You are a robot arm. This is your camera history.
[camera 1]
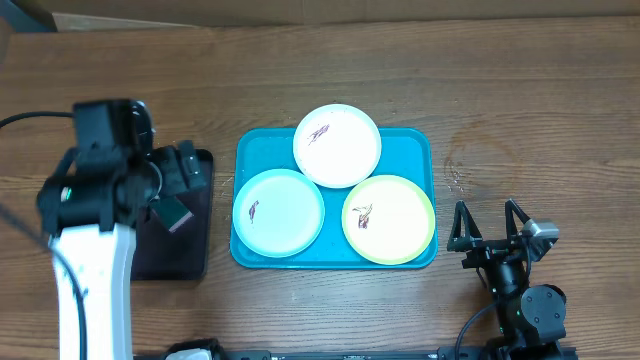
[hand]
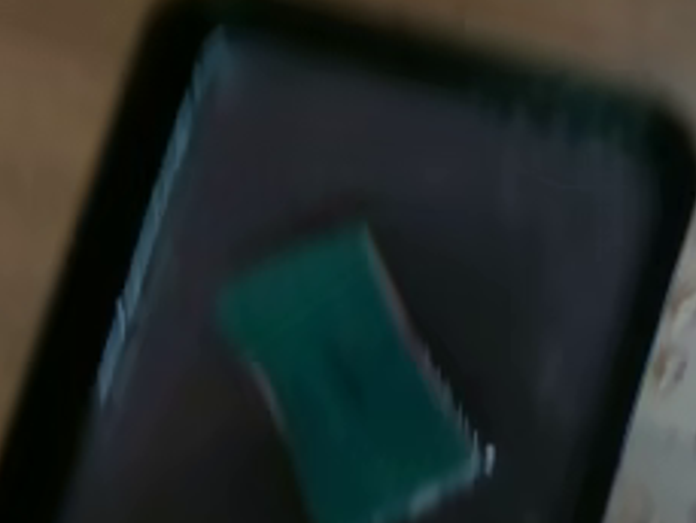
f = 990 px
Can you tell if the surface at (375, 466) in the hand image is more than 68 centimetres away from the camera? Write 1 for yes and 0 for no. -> 0
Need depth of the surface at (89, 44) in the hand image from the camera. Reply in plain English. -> The surface at (89, 44) in the hand image lies at roughly 38.7 centimetres from the camera.
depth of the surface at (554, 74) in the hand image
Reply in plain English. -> The photo places the surface at (554, 74) in the hand image at a depth of 35.0 centimetres.
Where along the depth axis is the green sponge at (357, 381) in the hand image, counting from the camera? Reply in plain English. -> Relative to the camera, the green sponge at (357, 381) in the hand image sits at a depth of 34.6 centimetres.
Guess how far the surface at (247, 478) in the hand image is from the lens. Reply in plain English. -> The camera depth at the surface at (247, 478) in the hand image is 34.9 centimetres.
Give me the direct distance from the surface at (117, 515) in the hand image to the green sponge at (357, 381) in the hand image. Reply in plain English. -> Measured point to point, the surface at (117, 515) in the hand image and the green sponge at (357, 381) in the hand image are 9.3 centimetres apart.
